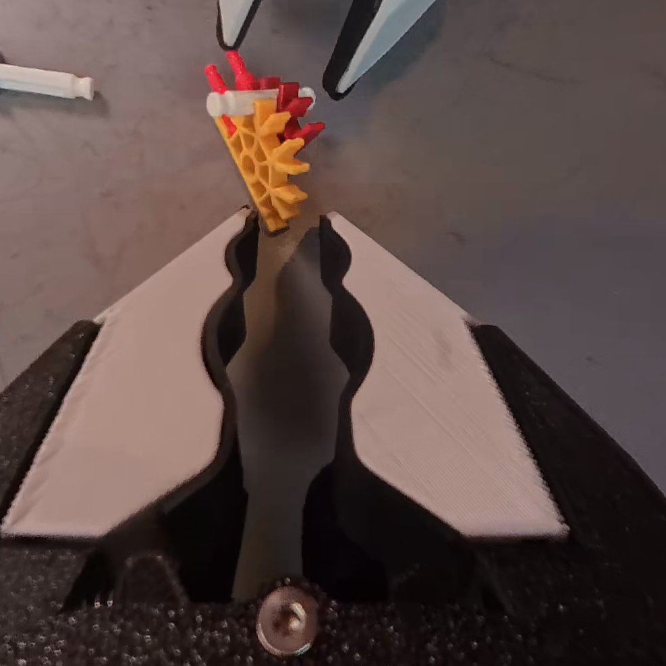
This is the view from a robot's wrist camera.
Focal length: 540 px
<question>Kindly provide the distance between point column 171, row 428 and point column 21, row 70.
[1] 1.5 in
[2] 4.7 in
[3] 2.6 in</question>
<answer>2</answer>
<question>Kindly provide the distance between point column 423, row 28 and point column 229, row 422.
[1] 6.1 in
[2] 3.2 in</question>
<answer>1</answer>
<question>Kindly provide the distance between point column 312, row 403 and point column 417, row 428.
[1] 3.0 in
[2] 12.2 in
[3] 1.5 in
[4] 6.0 in</question>
<answer>1</answer>
<question>I need to know: is point column 229, row 422 nearer the camera than point column 312, row 403 is?
[1] Yes
[2] No</question>
<answer>1</answer>
<question>Which of these is closer to the viewer: point column 171, row 428 or point column 21, row 70?
[1] point column 171, row 428
[2] point column 21, row 70</question>
<answer>1</answer>
